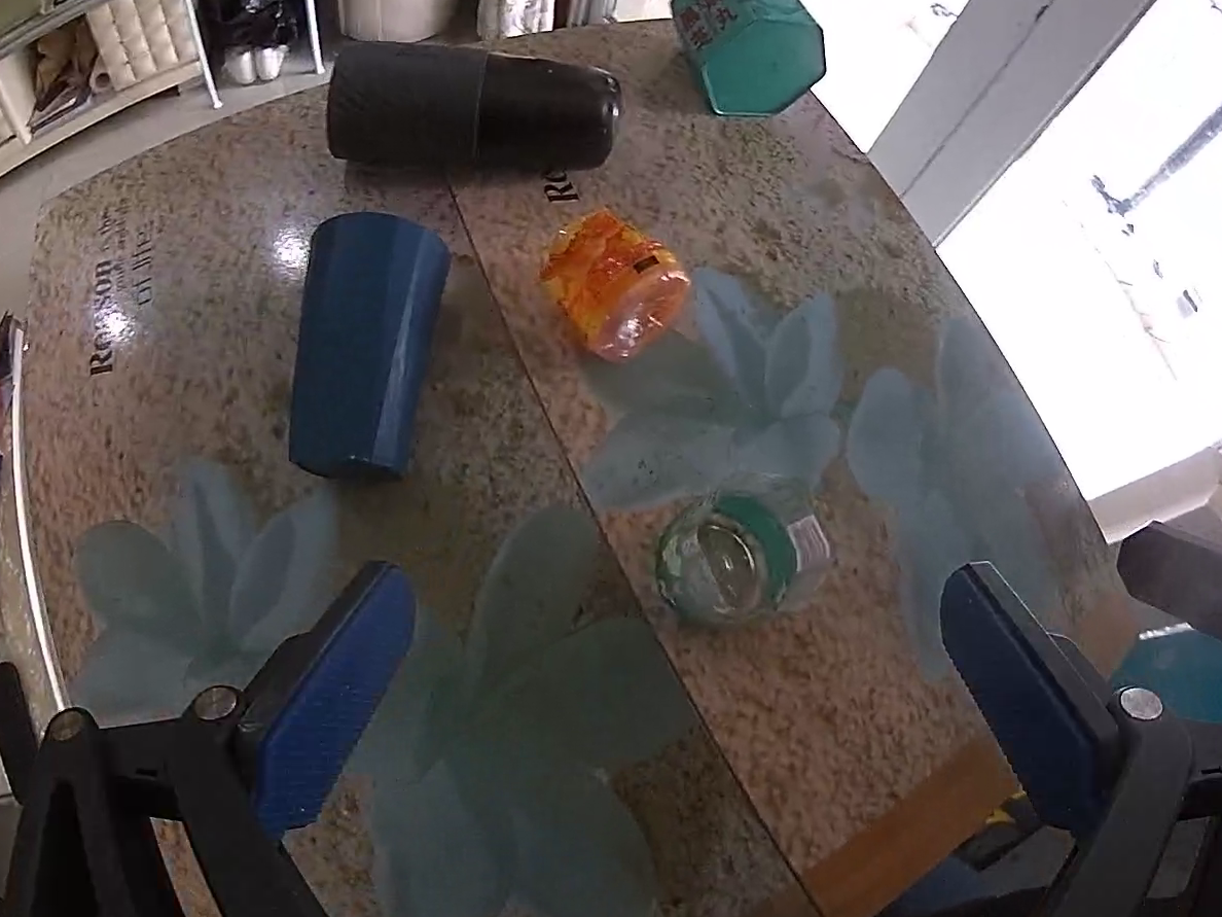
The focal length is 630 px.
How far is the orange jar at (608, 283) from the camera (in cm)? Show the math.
Actual size ≈ 5.9 cm
Opposite edges: (566, 316), (662, 244)
Size in pixels = √((662 - 566)² + (316 - 244)²) = 120 px
Depth = focal length · actual size / size in pixels = 630 · 5.9 / 120 = 31.0 cm
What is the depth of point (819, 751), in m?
0.286
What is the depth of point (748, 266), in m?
0.403
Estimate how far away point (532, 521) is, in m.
0.301
